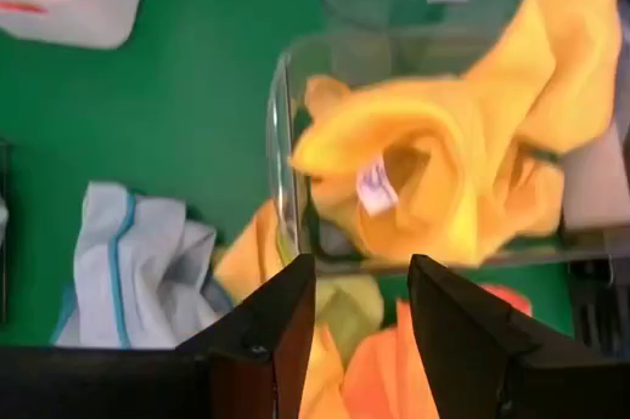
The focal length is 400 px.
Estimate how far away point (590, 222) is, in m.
0.297
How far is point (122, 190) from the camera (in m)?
0.324
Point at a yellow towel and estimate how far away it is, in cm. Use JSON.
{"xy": [453, 129], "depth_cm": 20.4}
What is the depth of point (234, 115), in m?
0.355
